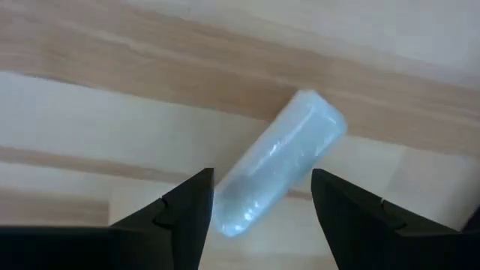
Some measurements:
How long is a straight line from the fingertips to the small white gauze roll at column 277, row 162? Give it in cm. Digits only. 1.2
